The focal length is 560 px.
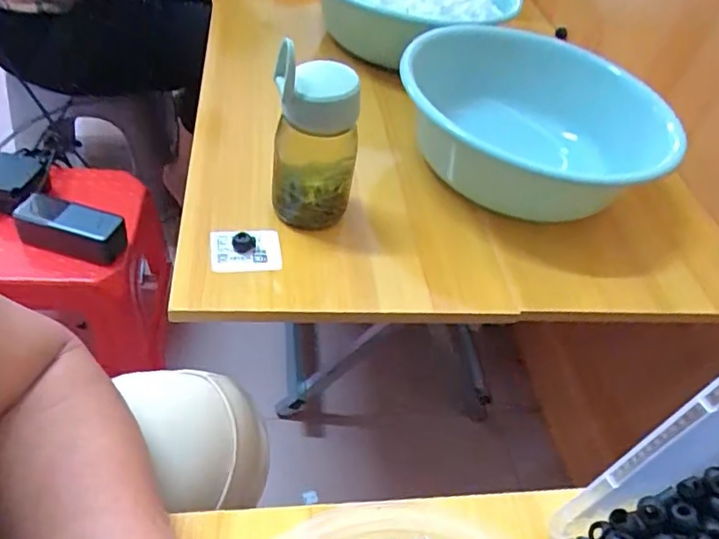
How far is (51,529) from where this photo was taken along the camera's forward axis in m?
0.264

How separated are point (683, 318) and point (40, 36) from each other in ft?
2.951

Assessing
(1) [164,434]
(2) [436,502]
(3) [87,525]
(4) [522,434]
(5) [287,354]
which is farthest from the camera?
(4) [522,434]

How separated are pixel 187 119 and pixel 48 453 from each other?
2.594 feet

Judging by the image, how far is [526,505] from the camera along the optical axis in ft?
1.222

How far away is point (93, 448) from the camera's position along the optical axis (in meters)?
0.292

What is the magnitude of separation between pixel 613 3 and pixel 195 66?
0.668m

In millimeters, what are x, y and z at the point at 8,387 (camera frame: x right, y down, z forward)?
(-182, 61, 295)

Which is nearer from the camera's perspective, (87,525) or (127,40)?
(87,525)

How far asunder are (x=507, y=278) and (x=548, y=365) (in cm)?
34.8

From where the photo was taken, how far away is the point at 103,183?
817 mm

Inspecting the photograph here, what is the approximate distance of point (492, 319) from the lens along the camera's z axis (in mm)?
497

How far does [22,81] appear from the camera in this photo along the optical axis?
854 millimetres

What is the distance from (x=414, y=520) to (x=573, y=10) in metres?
0.983

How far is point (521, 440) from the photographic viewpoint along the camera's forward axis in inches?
39.31

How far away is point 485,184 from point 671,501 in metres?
0.378

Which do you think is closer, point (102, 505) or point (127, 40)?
point (102, 505)

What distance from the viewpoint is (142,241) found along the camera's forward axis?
1.023 metres

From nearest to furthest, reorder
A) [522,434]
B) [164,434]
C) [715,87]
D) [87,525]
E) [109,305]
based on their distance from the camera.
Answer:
1. [87,525]
2. [164,434]
3. [715,87]
4. [109,305]
5. [522,434]

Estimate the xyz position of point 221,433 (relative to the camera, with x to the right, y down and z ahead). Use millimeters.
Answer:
(-99, 118, 406)

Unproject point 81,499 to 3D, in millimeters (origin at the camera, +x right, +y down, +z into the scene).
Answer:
(-133, 110, 271)

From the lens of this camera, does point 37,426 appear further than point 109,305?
No

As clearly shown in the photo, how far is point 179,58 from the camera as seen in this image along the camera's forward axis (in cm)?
83.1
